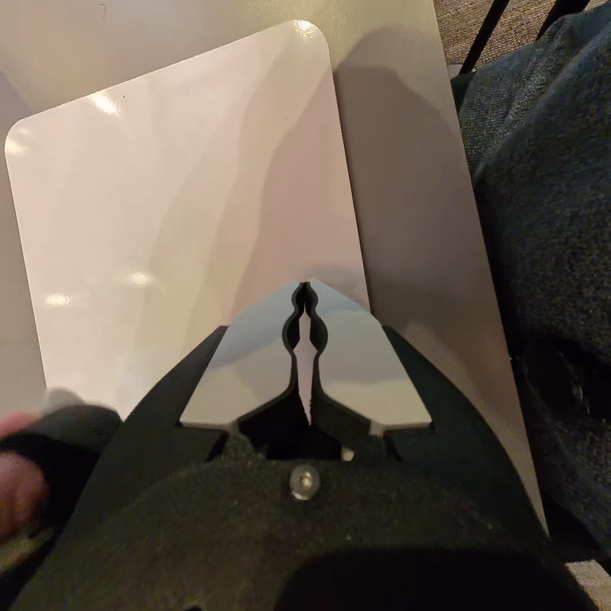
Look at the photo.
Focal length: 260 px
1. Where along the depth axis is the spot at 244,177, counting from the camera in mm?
148
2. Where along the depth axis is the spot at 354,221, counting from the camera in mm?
138
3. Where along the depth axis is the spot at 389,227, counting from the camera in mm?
136
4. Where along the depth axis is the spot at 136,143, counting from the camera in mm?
160
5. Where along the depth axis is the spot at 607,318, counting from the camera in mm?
83
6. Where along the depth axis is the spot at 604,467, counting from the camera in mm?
93
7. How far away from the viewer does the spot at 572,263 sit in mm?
91
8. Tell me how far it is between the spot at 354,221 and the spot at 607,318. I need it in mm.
103
